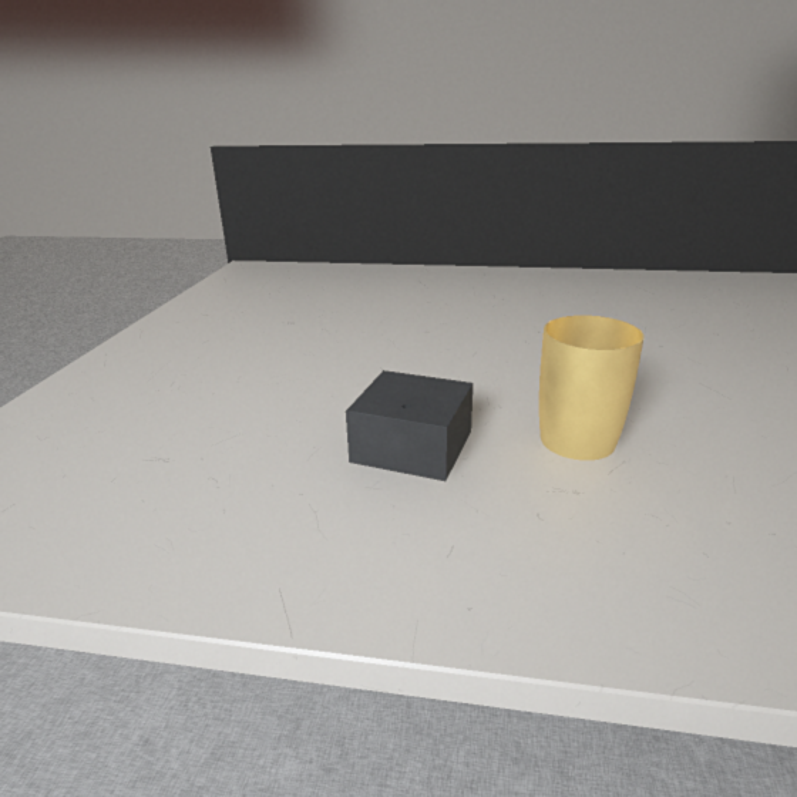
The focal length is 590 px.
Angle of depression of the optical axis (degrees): 28
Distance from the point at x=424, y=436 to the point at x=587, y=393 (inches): 5.8
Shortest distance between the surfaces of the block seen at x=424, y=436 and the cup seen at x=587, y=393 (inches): 2.5
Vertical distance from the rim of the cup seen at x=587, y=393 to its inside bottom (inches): 4.2
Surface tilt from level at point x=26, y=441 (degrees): 0
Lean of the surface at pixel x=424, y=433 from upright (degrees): 0
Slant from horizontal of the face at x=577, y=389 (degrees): 89
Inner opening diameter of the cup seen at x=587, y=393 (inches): 3.3
